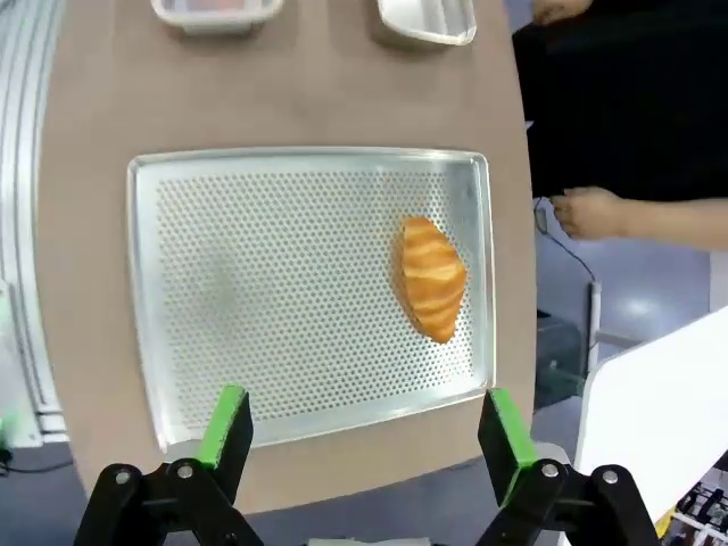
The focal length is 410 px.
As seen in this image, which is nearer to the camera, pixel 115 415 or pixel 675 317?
pixel 115 415

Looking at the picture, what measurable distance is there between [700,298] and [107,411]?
11.237 ft

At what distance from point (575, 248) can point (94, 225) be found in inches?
74.44

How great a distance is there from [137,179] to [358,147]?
9.16 inches

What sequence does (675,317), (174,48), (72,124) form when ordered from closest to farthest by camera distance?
(72,124)
(174,48)
(675,317)

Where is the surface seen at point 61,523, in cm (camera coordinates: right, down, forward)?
(-111.1, 89.1, 100.8)

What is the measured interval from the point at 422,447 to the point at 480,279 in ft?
0.74

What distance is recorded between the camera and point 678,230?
1.587 feet

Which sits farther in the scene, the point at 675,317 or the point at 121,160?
the point at 675,317

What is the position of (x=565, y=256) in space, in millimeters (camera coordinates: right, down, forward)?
(923, -111, 1737)

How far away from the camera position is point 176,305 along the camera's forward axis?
1.237ft

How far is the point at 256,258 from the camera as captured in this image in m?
0.40

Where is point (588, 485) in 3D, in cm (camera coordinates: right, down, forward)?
(5.7, 5.2, 8.5)

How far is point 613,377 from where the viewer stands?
0.62 m

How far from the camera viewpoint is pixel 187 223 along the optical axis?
14.80 inches

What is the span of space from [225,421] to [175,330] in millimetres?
304

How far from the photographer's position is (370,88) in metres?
0.43

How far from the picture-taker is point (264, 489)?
0.42 metres

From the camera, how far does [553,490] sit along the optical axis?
0.08 m

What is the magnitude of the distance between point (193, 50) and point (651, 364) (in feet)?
2.99

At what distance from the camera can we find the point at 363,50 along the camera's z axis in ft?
1.40

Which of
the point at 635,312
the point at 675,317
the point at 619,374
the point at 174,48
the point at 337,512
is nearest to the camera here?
the point at 174,48

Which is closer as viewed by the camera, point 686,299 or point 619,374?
point 619,374
